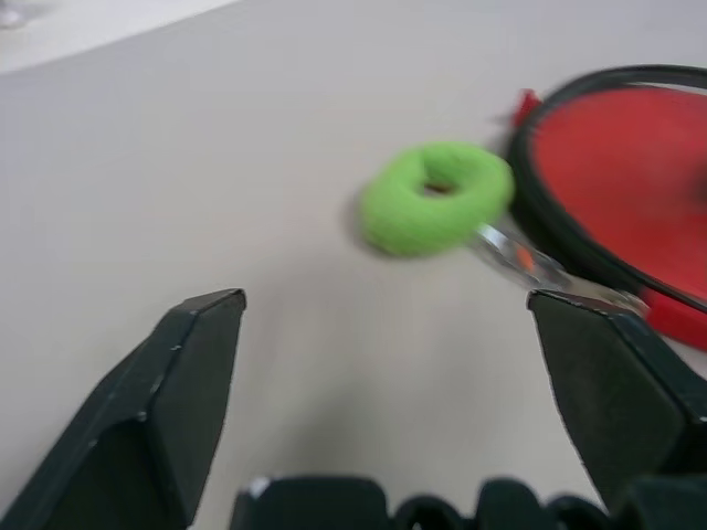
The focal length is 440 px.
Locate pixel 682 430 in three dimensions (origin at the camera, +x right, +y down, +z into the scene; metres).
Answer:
(0.044, 0.022, 0.058)

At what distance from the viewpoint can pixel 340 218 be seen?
219 millimetres

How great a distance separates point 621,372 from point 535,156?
0.575ft

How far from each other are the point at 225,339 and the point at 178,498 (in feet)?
0.103

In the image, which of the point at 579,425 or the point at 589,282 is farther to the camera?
the point at 589,282

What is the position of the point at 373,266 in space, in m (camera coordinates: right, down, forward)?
(0.009, 0.000, 0.198)

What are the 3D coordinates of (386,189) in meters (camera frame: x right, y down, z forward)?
(0.015, -0.035, 0.198)

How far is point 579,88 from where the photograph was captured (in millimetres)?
255

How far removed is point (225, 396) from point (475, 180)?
0.157 meters

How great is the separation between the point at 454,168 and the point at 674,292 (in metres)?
0.105

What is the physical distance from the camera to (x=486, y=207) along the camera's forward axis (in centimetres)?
19.6

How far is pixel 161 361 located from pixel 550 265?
16.6 centimetres

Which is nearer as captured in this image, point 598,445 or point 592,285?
point 598,445

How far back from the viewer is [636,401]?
0.066 m

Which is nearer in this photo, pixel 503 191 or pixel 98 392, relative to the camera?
pixel 98 392

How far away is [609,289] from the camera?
17.1 centimetres

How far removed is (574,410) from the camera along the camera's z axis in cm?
8.3

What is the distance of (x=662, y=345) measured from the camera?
68 millimetres

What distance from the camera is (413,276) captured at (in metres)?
0.194

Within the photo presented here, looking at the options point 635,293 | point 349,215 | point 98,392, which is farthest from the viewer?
point 349,215

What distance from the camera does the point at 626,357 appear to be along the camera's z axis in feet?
0.225

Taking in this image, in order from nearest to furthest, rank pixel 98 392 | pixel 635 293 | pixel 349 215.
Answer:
pixel 98 392 < pixel 635 293 < pixel 349 215

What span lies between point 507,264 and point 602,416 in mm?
126
